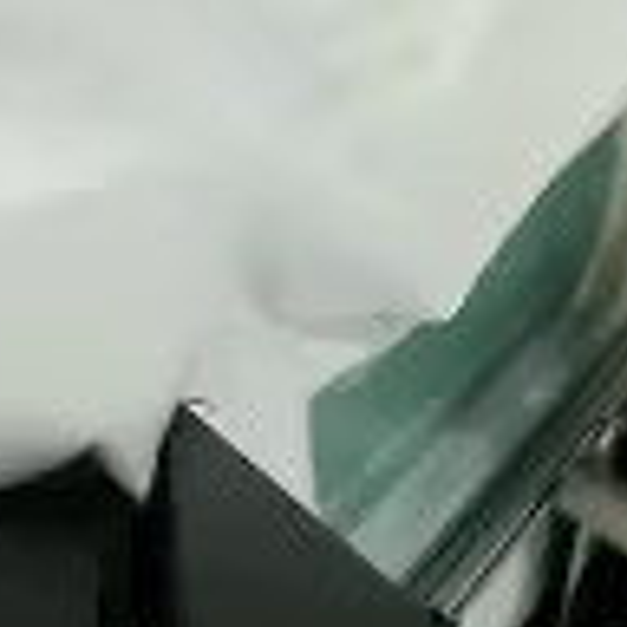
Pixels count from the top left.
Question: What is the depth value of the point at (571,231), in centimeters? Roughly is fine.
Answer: I'd say 58 cm.

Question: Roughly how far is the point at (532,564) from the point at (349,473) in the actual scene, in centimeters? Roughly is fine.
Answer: Around 25 cm.

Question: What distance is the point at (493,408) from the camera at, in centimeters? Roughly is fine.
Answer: 56 cm.

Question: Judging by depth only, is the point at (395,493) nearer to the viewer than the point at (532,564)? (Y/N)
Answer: Y

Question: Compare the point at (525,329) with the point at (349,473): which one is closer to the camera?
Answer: The point at (349,473).

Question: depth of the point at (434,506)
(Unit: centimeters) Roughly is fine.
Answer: Its depth is about 54 cm.

